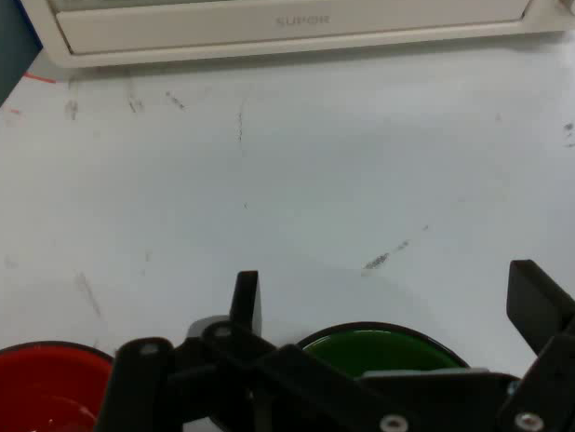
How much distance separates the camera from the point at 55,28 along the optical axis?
469mm

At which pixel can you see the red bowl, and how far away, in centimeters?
(45, 389), 35.6 centimeters

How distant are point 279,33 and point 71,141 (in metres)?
0.208

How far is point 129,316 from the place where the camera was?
423mm

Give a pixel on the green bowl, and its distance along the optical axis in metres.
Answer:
(370,350), 0.360 metres

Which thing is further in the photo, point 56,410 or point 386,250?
point 386,250

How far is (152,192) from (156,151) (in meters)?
0.043

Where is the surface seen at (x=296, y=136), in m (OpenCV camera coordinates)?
(0.008, -0.072, 0.507)

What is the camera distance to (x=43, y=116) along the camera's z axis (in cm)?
51.6

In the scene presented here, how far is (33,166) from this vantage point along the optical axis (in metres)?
0.489

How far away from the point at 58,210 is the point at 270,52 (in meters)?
0.232

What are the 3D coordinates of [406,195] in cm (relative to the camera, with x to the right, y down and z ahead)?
(10.0, -1.7, 47.7)

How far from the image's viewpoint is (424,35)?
1.715 ft

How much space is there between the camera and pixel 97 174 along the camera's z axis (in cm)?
48.5

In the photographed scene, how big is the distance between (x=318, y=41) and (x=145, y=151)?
18.4cm

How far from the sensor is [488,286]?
43.8 cm

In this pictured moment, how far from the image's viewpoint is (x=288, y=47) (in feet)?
1.691

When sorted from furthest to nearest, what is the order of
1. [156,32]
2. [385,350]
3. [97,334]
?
[156,32], [97,334], [385,350]

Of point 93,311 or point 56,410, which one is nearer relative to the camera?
point 56,410
